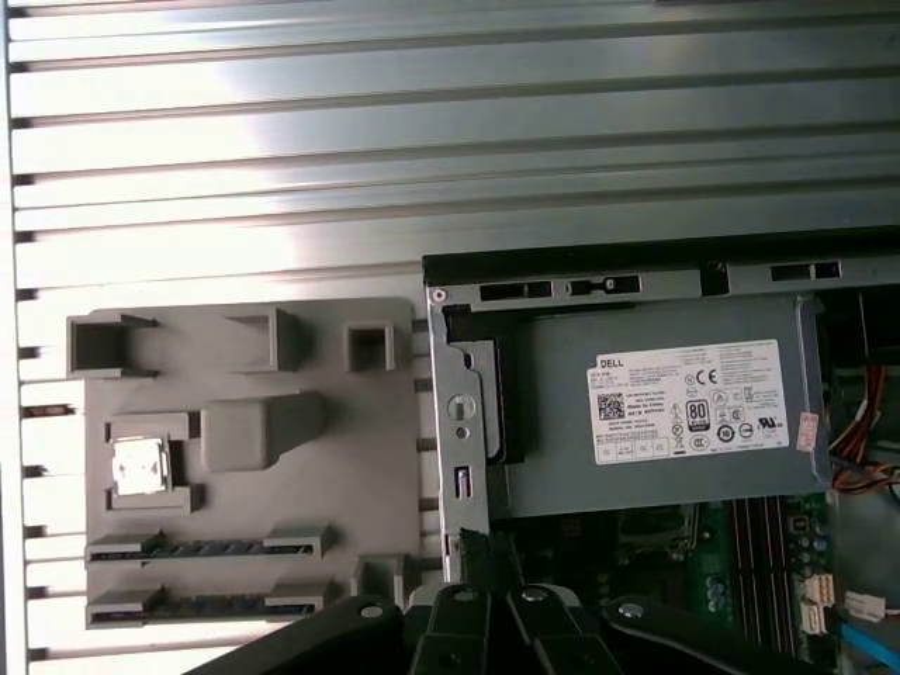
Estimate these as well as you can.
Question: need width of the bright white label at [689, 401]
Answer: 1.6 in

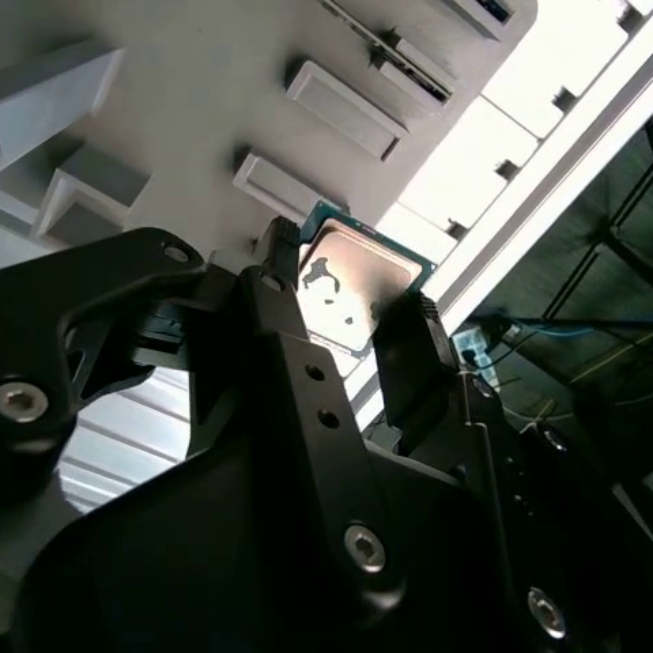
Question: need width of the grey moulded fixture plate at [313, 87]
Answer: 0.7 in

